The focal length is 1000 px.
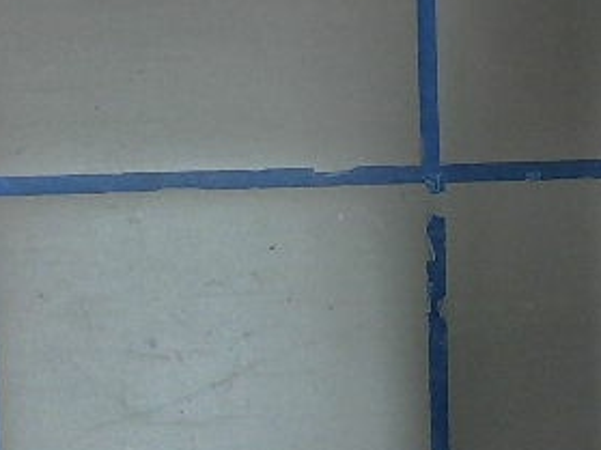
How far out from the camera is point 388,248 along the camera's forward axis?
1.725 feet

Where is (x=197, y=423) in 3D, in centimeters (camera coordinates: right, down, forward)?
(-5.4, 10.5, 54.1)

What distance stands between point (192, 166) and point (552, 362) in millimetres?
218

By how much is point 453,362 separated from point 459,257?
0.187ft

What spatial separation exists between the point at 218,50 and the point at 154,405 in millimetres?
190

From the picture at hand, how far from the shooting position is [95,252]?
0.53 m

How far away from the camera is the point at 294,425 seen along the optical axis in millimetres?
540

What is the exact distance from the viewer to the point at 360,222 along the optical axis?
1.721 feet

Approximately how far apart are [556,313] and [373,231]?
10.8cm

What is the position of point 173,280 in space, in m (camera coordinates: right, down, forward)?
(-0.066, 0.029, 0.531)

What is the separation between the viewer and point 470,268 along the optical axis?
526 millimetres

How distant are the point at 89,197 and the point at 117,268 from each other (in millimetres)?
40

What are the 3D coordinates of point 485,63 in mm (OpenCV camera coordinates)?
(97, -84, 511)

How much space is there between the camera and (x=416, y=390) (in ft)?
1.76

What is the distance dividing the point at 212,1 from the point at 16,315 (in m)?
0.19

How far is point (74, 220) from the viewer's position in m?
0.53

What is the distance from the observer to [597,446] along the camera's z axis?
53.6 centimetres

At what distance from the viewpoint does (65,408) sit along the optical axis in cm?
54.4
